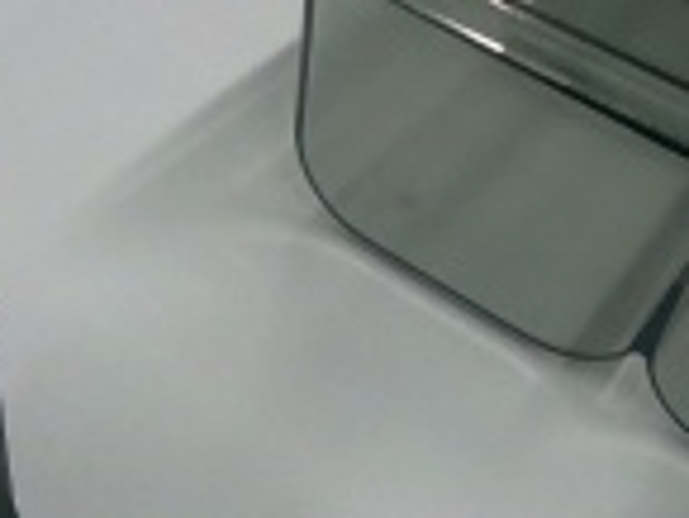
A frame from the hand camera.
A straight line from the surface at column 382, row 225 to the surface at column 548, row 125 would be 3.8 centimetres long.
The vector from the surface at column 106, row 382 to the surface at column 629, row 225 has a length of 7.3 centimetres.
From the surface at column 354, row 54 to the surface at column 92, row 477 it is 6.5 centimetres.
